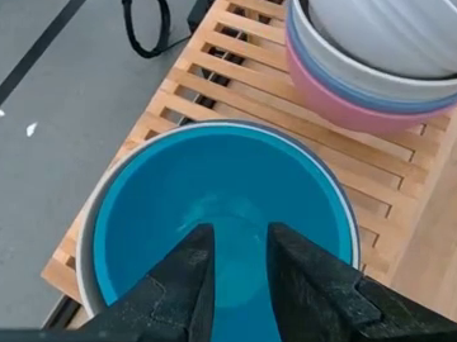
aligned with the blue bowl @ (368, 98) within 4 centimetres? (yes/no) no
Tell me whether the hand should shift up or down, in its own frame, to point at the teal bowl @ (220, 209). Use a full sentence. In the tool frame, the vertical direction toward the teal bowl @ (220, 209) is down.
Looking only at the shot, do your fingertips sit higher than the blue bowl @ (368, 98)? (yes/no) No.
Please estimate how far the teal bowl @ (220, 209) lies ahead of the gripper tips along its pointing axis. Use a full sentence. Depth-wise, along the approach, the teal bowl @ (220, 209) lies in front of the fingers by 17.2 centimetres.
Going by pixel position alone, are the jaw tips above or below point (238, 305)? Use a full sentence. The jaw tips appear above point (238, 305) in the photo.
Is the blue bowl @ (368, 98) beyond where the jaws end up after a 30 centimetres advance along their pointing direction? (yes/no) no
